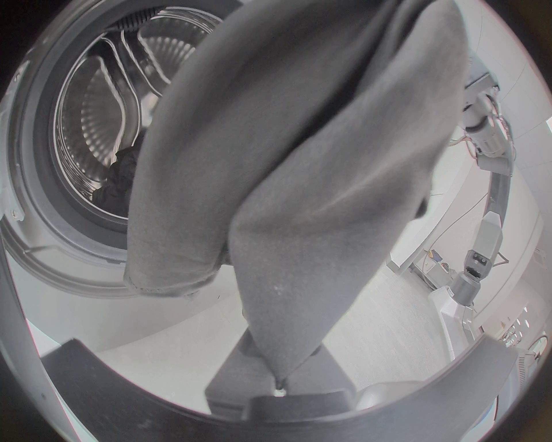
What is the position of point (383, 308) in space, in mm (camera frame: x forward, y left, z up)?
(782, -732, -594)

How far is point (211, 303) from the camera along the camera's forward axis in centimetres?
40.4

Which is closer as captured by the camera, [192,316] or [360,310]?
[192,316]

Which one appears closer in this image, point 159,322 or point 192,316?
point 159,322

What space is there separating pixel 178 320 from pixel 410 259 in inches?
82.04

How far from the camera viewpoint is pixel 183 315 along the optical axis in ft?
1.054

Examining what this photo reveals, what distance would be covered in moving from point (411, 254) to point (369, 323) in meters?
1.219

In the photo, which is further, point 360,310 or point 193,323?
point 360,310

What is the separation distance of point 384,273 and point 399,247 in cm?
47.4

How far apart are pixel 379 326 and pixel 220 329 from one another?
0.844 m

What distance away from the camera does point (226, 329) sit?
0.383 meters

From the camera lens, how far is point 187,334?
312mm

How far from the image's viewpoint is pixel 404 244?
4.561 feet

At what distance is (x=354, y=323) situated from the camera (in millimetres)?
601

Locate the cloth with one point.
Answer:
(299, 161)

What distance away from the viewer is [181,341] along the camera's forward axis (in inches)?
11.35

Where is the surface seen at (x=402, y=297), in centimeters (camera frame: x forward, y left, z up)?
(99.4, -113.6, -69.2)

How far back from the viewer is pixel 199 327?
34.8 centimetres
